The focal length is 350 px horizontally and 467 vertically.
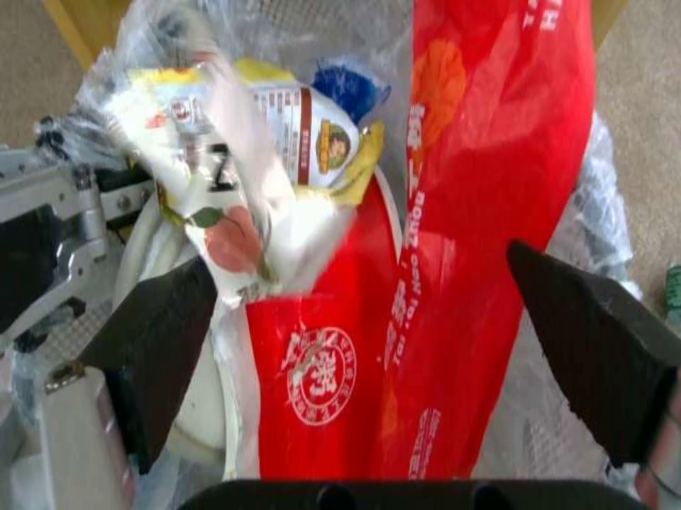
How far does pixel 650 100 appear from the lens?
2.048 feet

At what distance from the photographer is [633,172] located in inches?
22.46

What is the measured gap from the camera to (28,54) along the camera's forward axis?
0.598 meters

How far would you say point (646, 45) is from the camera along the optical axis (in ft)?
2.205

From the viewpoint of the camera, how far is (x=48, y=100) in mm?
565

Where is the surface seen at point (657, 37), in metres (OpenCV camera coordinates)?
(0.627, -0.320, 0.680)

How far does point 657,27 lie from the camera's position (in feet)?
2.262

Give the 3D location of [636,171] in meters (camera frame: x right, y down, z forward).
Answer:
(0.493, -0.102, 0.570)

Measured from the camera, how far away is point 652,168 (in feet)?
1.878

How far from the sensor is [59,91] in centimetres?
56.8

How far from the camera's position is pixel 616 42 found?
0.676m

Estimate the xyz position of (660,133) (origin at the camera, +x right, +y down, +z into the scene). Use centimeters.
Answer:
(55.8, -15.7, 59.8)
